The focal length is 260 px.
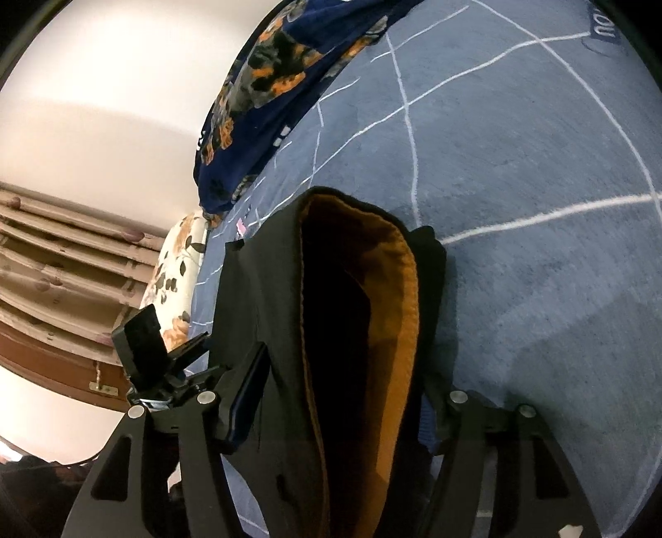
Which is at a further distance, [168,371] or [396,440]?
[168,371]

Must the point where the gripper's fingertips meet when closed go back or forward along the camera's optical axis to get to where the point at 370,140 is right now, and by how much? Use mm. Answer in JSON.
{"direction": "forward", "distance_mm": 53}

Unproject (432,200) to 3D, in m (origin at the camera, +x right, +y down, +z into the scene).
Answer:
(0.055, -0.043, 0.124)

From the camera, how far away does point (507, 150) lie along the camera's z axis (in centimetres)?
8.9

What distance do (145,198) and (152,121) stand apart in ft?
1.55

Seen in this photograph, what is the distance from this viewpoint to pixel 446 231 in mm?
113

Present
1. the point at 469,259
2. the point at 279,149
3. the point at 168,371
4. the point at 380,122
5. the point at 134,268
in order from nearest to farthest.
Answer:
the point at 469,259 → the point at 380,122 → the point at 168,371 → the point at 279,149 → the point at 134,268

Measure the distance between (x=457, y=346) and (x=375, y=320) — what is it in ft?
0.13

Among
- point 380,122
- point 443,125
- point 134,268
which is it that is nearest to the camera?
point 443,125

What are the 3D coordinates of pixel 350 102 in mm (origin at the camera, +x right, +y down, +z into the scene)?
(22, -196, 228)

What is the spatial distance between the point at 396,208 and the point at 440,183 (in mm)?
32

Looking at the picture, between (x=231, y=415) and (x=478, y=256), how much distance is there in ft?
0.37

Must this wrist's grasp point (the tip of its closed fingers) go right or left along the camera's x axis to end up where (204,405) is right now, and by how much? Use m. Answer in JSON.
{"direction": "left", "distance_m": 0.043}

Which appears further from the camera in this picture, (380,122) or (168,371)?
(168,371)

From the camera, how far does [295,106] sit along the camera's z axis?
1.086 feet

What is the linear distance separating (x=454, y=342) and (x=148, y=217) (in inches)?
53.59

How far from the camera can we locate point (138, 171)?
0.69 meters

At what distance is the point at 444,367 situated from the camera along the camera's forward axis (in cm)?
9.8

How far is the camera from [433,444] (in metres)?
0.06

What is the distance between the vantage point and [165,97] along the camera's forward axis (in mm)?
432

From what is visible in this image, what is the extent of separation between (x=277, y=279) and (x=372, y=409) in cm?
7.0

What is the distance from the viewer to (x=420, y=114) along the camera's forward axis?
5.62 inches

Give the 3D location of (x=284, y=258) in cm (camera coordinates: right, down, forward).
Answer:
(-1.8, -0.9, 9.9)

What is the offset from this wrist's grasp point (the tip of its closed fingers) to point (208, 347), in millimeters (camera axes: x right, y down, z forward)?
(-171, 55, 188)

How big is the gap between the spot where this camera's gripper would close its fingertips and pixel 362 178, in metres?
0.13

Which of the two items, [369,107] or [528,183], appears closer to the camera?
[528,183]

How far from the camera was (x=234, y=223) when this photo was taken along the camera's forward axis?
52.4 cm
